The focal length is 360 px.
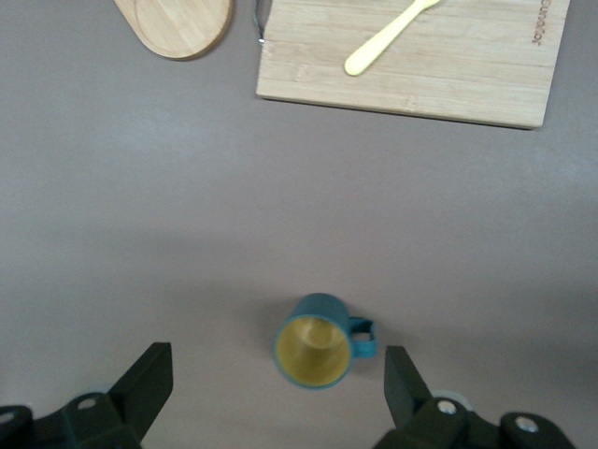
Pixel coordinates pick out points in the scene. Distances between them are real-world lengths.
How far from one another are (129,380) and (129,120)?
0.45 meters

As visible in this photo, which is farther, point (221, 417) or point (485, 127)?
point (221, 417)

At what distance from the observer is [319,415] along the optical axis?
0.48 metres

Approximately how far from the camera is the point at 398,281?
0.45 m

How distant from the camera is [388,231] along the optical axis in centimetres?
44.7

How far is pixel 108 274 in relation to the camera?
51.1cm

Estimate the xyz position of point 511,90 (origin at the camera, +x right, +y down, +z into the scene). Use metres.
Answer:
(0.232, -0.153, 0.398)

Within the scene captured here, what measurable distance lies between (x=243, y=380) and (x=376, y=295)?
0.21 meters

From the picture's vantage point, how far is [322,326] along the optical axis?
458mm

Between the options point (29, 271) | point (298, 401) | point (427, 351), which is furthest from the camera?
point (29, 271)

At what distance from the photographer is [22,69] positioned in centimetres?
50.8

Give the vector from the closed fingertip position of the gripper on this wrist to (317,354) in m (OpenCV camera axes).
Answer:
(0.028, 0.088, 0.265)

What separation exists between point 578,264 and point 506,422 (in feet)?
1.36

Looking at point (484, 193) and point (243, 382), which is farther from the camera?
point (243, 382)

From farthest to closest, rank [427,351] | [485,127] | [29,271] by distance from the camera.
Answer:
[29,271] > [427,351] > [485,127]

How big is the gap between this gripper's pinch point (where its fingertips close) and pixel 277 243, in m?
0.31

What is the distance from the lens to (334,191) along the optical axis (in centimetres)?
45.3

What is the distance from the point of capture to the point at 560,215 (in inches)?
16.34

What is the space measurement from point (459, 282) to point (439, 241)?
2.19 inches

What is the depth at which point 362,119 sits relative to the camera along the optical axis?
0.44 metres

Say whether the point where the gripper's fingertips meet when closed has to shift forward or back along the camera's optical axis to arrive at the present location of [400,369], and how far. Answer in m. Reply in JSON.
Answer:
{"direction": "back", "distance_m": 0.035}

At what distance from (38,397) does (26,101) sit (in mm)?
438

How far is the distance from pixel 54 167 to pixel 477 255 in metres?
0.58

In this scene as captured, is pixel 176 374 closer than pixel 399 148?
No

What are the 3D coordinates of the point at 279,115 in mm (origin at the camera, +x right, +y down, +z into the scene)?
(-28, -142, 456)

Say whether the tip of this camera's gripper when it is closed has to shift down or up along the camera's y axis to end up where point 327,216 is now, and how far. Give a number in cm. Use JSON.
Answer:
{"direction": "up", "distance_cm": 7.7}

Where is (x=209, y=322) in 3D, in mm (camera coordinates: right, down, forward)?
(-125, 127, 492)
